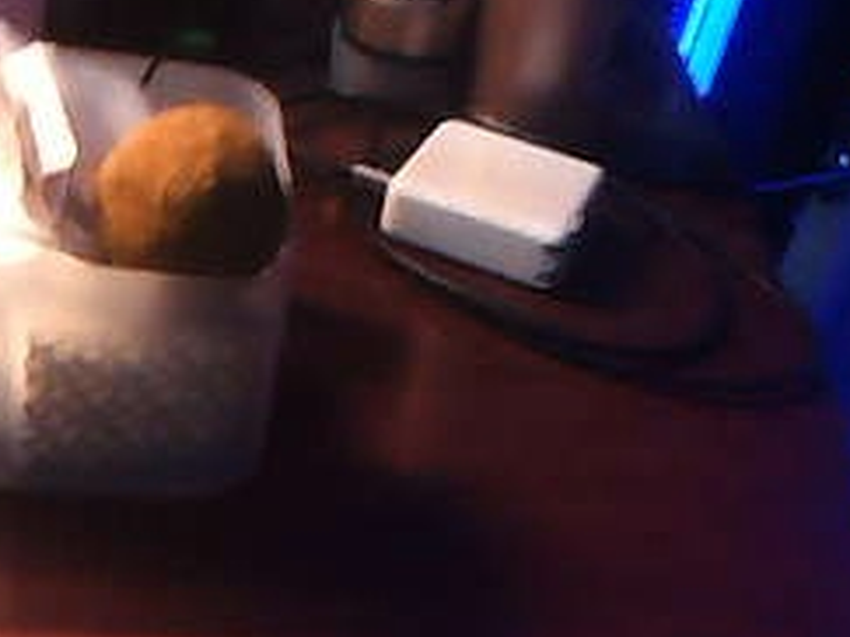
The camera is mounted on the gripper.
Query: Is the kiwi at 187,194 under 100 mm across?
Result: Yes
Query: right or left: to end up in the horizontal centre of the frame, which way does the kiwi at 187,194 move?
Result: Right
